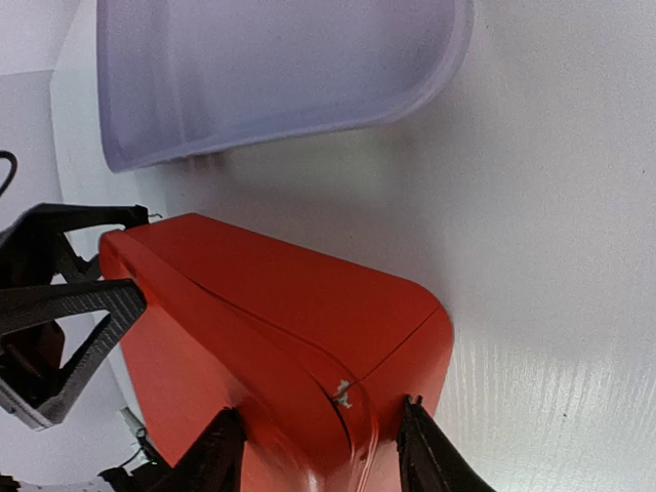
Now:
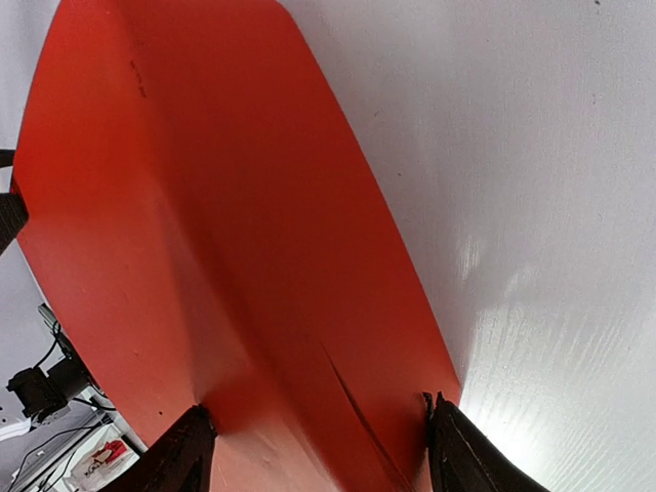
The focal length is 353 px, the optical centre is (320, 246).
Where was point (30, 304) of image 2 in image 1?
[114, 407]
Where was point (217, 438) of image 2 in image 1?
on the gripper
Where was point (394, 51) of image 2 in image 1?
[438, 422]
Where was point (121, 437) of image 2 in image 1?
out of view
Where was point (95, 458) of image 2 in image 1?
out of view
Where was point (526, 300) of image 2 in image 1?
out of view
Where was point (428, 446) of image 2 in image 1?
on the gripper
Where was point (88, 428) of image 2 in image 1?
out of view
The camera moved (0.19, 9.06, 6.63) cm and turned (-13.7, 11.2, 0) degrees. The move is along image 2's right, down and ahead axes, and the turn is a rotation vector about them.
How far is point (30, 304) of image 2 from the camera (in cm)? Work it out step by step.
In image 1: (114, 407)
Lens distortion: too large to triangulate
Depth ≈ 53.4 cm
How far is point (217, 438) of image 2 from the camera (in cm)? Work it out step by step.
In image 1: it moves with the camera, so can't triangulate
Depth ≈ 9.3 cm
